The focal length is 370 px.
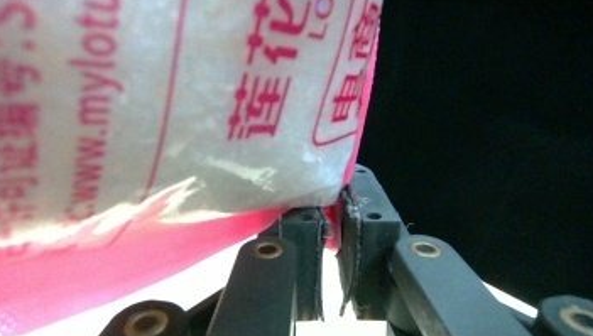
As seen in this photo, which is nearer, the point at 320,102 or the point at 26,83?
the point at 26,83

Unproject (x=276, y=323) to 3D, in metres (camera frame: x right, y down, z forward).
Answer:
(-0.003, 0.023, 0.055)

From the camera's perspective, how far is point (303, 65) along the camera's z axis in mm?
70

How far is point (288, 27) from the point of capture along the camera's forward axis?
65 mm

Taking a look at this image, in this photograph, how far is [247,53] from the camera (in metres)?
0.06

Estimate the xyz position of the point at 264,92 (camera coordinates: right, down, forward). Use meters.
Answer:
(-0.006, -0.014, 0.069)

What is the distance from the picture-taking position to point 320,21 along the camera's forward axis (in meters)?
0.07

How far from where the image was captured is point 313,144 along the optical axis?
8.2 cm

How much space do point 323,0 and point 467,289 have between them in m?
0.06

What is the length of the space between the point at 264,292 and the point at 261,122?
0.03 meters

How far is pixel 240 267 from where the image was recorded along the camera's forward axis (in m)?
0.07

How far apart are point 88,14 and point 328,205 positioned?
0.07 meters

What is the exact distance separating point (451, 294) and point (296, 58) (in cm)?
5.0

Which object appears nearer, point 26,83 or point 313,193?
point 26,83

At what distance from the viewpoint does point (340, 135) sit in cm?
8.5

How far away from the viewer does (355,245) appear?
0.268ft

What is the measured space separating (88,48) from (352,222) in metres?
0.06

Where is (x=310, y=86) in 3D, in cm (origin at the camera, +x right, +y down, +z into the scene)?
(0.3, -1.6, 7.4)

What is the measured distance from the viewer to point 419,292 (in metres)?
0.06

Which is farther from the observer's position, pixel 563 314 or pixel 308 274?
pixel 308 274
